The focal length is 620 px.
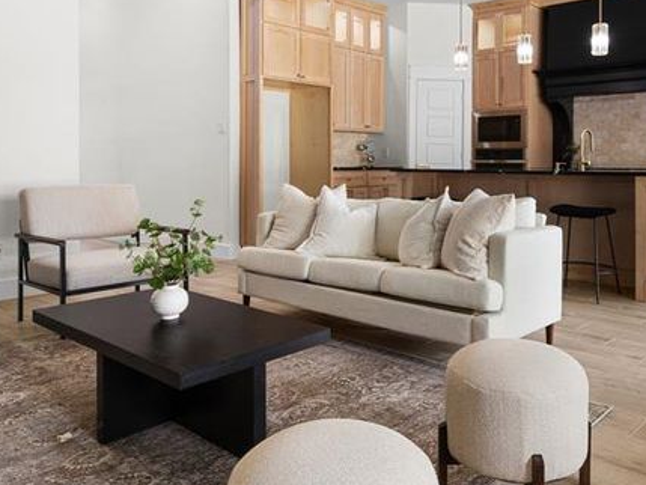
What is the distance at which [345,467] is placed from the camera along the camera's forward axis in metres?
1.42

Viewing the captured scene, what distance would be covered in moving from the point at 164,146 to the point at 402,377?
532cm

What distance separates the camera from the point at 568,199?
5.20 meters

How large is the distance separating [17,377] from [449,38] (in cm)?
652

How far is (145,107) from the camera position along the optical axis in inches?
309

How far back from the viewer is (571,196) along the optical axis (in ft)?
17.0

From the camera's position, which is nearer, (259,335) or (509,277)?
(259,335)

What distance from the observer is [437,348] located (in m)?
3.55

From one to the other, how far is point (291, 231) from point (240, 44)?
3.16m

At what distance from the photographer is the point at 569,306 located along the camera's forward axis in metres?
4.45

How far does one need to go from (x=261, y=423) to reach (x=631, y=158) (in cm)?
605

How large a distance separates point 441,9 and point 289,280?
5.39 meters

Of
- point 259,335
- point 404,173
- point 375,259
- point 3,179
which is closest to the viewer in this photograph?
point 259,335

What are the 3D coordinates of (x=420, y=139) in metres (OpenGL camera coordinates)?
(1.32, 1.38, -8.07)

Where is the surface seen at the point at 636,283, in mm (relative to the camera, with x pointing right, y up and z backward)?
(2392, -315, -4537)

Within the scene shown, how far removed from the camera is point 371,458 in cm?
146

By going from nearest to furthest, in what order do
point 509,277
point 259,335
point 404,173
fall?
point 259,335 < point 509,277 < point 404,173

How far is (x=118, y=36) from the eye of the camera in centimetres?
822

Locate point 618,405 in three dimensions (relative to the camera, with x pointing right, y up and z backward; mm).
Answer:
(1296, -708, -2675)

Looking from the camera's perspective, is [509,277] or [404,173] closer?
[509,277]

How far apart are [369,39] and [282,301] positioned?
15.7ft

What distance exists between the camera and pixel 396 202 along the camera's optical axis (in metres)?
4.06

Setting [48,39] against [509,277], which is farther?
[48,39]
